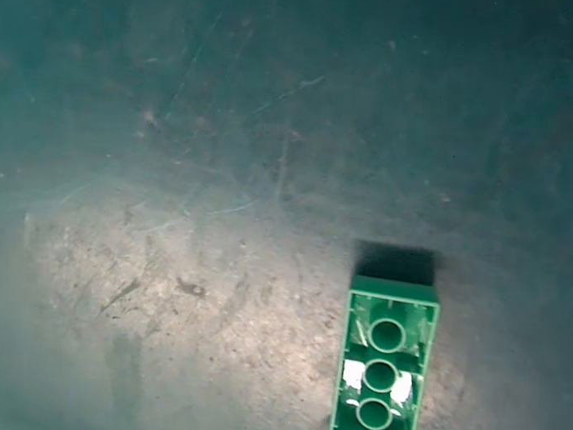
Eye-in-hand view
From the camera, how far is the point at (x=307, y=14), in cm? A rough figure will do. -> about 23 cm
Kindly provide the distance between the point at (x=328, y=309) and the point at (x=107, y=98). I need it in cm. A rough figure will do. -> about 13 cm
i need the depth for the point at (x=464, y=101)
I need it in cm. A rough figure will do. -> about 23 cm
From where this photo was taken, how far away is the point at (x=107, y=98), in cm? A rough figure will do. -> about 25 cm
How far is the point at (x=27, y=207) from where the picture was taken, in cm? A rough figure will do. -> about 26 cm
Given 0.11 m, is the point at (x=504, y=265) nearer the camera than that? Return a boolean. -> false
